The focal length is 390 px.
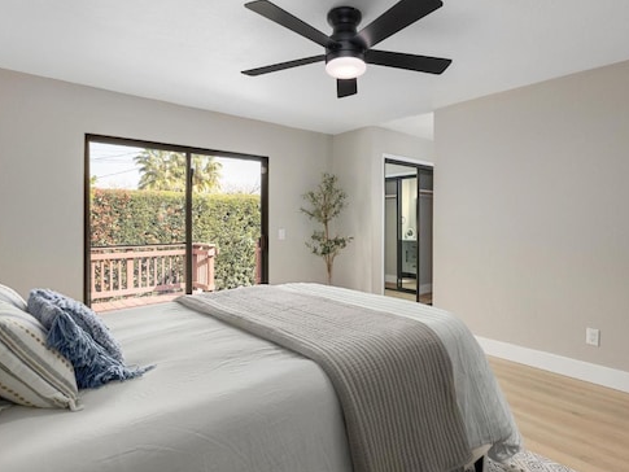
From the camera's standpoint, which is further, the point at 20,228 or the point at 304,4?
the point at 20,228

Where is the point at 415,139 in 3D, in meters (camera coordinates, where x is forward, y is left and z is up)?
(5.58, -1.50, 1.43)

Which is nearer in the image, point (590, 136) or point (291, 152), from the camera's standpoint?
point (590, 136)

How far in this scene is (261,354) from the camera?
1.56 meters

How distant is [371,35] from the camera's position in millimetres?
1936

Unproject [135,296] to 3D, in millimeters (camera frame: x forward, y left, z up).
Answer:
(4010, 1747, -586)

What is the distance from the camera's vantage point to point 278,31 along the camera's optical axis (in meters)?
2.41

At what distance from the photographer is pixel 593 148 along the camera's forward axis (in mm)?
2886

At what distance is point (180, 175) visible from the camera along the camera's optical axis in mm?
4169

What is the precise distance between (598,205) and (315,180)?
126 inches

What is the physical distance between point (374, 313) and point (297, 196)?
124 inches

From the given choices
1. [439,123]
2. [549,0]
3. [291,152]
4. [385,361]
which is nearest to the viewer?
[385,361]

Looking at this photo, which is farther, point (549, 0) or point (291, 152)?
point (291, 152)

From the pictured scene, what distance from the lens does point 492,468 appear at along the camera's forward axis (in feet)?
6.58

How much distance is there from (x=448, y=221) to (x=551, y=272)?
3.58ft

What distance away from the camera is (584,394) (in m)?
2.76

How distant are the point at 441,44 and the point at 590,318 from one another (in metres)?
2.41

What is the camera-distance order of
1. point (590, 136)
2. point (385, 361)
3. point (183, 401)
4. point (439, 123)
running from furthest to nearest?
point (439, 123) > point (590, 136) > point (385, 361) > point (183, 401)

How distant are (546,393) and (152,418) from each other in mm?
2810

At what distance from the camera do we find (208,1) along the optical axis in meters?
2.12

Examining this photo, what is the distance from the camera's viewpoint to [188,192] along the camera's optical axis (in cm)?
421

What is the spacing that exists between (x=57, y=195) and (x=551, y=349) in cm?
437

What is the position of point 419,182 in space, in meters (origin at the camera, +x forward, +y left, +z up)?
(5.56, -1.54, 0.79)
